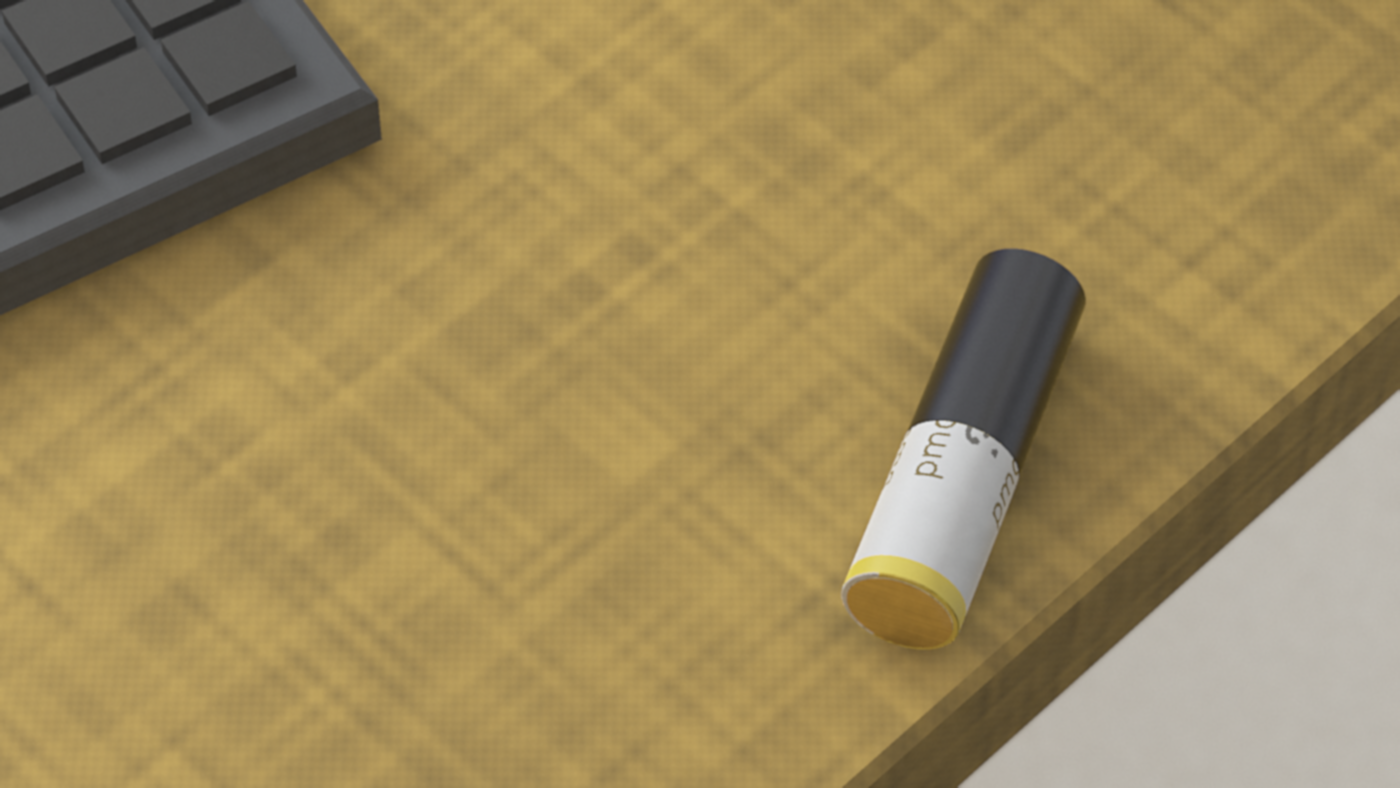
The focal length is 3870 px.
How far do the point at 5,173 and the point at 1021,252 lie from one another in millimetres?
159

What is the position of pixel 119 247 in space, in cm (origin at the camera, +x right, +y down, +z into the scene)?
(-9.2, -2.3, 61.3)

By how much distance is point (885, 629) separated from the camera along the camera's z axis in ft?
1.88

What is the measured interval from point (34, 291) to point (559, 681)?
0.11 meters

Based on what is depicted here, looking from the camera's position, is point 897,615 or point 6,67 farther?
point 6,67

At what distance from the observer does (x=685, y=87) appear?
0.64m

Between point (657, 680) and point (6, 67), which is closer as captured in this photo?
point (657, 680)

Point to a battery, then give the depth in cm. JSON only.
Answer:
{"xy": [964, 450], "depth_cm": 57.5}

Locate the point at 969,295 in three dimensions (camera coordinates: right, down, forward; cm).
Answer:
(4.2, -1.5, 59.7)

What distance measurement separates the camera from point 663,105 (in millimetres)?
638

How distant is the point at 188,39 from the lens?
24.53 inches

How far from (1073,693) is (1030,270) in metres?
0.96

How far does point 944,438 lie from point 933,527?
0.02m

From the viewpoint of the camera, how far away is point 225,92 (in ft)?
2.02

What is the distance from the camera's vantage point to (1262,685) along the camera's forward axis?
1.54 metres

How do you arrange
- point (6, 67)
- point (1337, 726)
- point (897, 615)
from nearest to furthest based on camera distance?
point (897, 615), point (6, 67), point (1337, 726)

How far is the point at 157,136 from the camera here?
2.015 feet

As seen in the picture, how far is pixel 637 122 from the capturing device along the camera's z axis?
63.6 cm
